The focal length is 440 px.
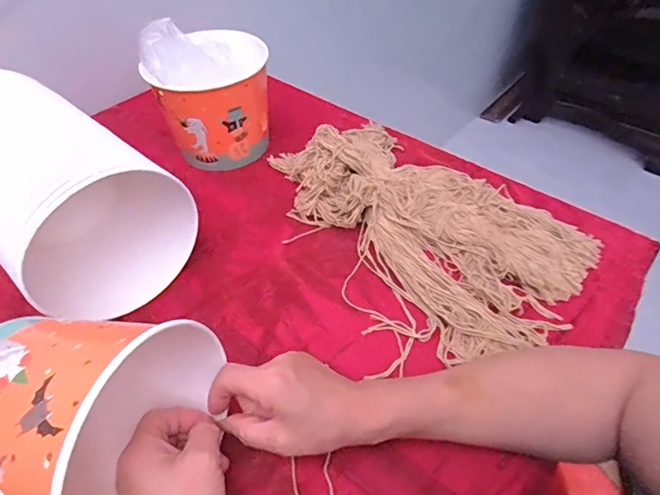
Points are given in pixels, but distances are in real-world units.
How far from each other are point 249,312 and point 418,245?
204mm

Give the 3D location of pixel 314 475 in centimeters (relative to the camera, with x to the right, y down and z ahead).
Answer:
(-1.3, 18.1, 35.4)

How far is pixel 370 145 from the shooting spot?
23.19 inches

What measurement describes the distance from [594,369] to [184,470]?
307 mm

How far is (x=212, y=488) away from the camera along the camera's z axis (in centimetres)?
29.3

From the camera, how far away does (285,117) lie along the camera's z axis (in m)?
0.74

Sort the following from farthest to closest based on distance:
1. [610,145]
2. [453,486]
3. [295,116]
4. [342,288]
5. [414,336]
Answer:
[610,145] → [295,116] → [342,288] → [414,336] → [453,486]

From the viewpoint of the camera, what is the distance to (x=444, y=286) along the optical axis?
465 mm

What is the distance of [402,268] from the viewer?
48.5cm

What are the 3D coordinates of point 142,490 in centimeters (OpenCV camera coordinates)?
(-11.8, 15.4, 28.3)

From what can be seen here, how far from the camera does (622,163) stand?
207.7cm

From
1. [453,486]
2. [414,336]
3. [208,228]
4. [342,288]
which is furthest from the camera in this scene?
[208,228]

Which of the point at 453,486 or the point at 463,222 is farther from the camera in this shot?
the point at 463,222

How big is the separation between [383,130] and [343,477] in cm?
45.5

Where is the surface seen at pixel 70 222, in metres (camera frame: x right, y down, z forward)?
(-0.308, -0.030, 0.528)

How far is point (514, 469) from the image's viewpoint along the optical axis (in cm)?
34.8

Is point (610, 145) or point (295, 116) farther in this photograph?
point (610, 145)

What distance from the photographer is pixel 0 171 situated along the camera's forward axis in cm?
45.7

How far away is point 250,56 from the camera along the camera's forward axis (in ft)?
1.91

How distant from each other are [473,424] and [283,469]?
6.03 inches

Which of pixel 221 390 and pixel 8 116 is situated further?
pixel 8 116

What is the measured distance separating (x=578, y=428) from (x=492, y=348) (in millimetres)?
108

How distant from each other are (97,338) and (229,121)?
1.189 feet
